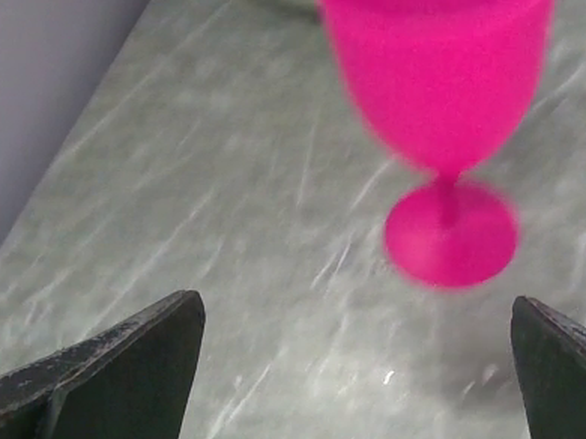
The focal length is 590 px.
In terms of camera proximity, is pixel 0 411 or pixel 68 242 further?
pixel 68 242

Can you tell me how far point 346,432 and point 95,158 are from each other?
0.889ft

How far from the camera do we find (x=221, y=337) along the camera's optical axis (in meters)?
0.321

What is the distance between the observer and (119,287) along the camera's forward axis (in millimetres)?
359

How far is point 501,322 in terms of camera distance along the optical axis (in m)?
0.285

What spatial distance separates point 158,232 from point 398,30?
23.9 cm

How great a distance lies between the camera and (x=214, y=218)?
0.373m

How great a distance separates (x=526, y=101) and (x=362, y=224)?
142mm

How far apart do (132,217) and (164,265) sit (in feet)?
0.162

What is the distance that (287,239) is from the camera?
0.349m

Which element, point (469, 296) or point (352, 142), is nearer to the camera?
point (469, 296)

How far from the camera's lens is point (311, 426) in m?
0.279

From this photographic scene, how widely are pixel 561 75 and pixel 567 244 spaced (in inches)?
5.31

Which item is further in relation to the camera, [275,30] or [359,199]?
[275,30]

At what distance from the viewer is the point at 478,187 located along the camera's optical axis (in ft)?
1.096

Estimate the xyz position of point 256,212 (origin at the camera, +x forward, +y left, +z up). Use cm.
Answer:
(36.7, 2.2, 0.4)

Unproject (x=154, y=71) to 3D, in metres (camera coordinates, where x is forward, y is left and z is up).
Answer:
(0.482, 0.109, 0.117)

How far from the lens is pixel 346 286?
0.320 metres

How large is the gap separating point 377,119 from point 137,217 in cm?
21.5

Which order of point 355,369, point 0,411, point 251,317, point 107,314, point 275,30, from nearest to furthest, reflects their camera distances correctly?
point 0,411 → point 355,369 → point 251,317 → point 107,314 → point 275,30

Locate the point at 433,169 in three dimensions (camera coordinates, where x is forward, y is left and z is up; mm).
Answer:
(244, -59, 21)

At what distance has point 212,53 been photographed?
1.568 feet

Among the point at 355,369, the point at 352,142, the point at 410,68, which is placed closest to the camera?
the point at 410,68
